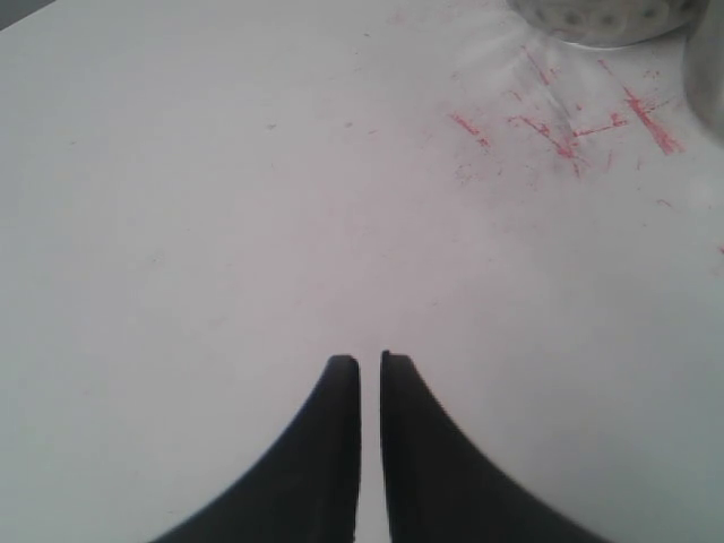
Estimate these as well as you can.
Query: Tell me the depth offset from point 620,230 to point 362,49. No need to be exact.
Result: 5 inches.
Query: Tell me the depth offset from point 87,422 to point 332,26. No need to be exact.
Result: 5 inches.
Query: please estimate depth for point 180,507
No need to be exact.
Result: 11 inches.
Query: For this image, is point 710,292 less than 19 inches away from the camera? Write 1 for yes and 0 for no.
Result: 1
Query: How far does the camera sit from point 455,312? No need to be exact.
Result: 12 inches.
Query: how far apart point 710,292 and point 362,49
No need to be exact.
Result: 12 inches.
